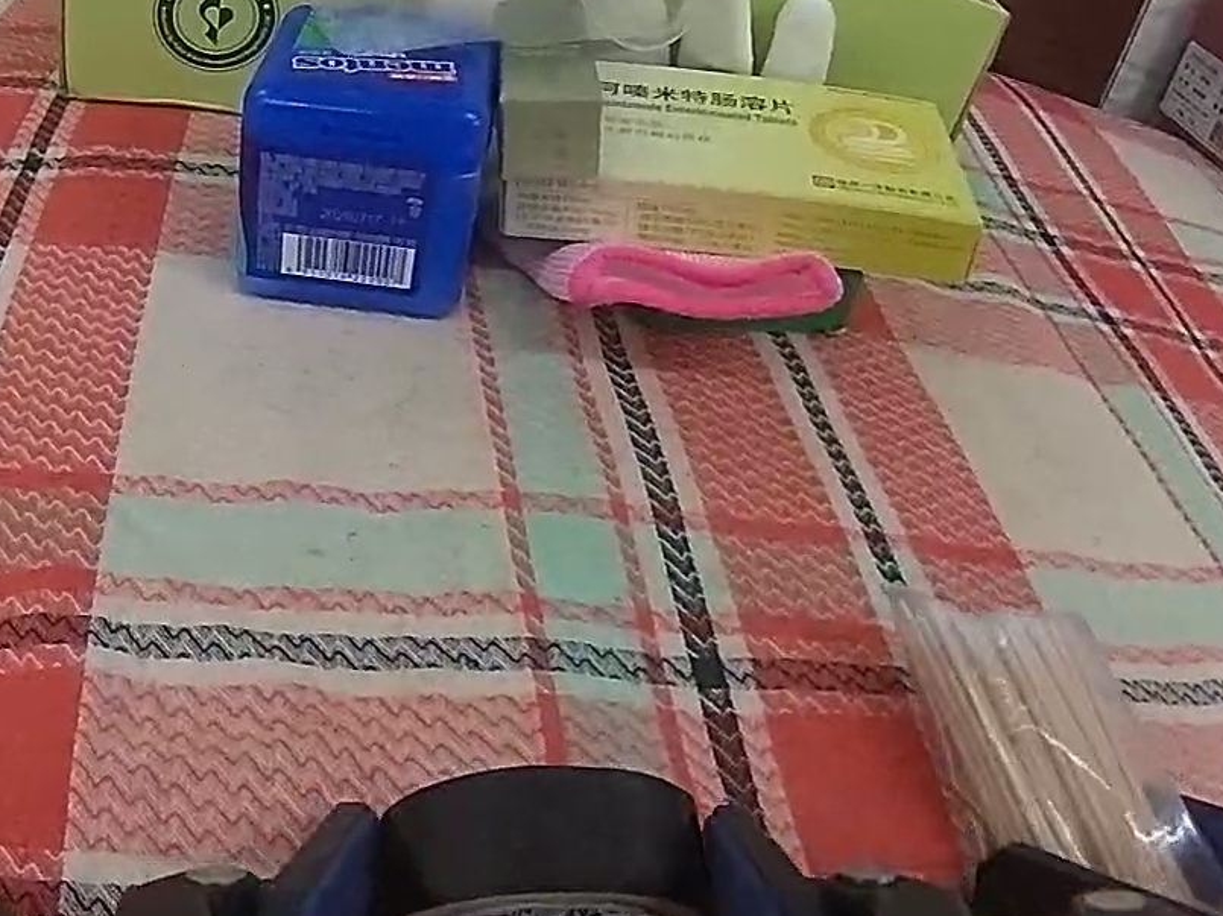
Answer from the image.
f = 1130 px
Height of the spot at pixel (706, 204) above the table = 4 centimeters
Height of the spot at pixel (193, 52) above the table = 2 centimeters
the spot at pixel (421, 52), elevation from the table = 6 centimeters
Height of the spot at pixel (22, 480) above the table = 0 centimeters
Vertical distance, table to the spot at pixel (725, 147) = 4 centimeters
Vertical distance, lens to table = 15 centimeters
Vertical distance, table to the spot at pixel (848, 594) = 0 centimeters
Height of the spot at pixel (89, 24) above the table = 3 centimeters
